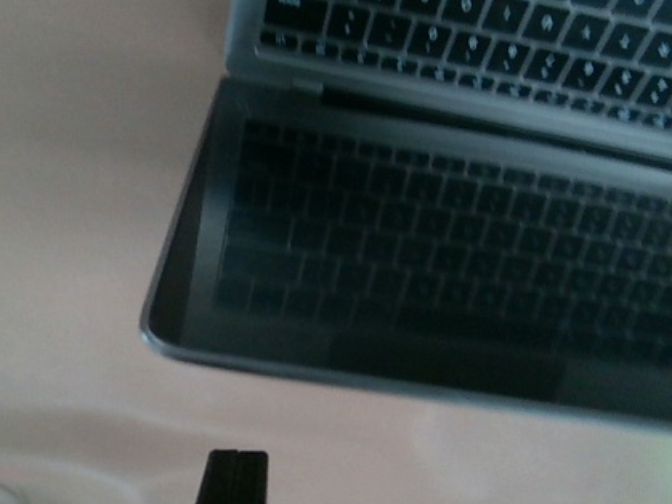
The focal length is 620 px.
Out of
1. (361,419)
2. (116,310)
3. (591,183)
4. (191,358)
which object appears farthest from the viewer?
(361,419)

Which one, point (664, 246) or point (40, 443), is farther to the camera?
point (40, 443)

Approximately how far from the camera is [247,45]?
0.924ft

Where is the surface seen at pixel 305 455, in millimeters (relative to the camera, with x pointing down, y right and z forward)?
(163, -25, 500)

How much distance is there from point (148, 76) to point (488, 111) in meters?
0.166

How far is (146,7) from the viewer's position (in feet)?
0.893

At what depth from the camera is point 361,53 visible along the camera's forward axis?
28.7cm

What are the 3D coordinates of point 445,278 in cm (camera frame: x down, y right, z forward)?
(0.9, 3.6, 21.2)

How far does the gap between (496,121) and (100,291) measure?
0.827ft

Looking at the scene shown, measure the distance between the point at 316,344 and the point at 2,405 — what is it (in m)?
0.388

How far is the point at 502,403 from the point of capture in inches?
6.68

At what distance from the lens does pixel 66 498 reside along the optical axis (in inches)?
20.99

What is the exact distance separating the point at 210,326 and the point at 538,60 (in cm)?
21.5

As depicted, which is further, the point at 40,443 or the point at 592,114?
the point at 40,443

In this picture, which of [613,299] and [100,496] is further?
[100,496]

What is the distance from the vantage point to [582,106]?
31.1 cm

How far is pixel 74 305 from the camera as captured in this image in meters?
0.386

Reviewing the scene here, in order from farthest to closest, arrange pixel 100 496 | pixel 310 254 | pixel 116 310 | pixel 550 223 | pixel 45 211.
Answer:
pixel 100 496, pixel 116 310, pixel 45 211, pixel 550 223, pixel 310 254

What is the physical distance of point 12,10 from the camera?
26.9 cm

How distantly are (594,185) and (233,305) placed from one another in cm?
20.9

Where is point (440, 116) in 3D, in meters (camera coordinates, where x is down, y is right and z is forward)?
(-0.066, 0.050, 0.310)

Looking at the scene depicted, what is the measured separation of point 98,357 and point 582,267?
0.318 m

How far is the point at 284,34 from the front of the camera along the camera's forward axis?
0.279m
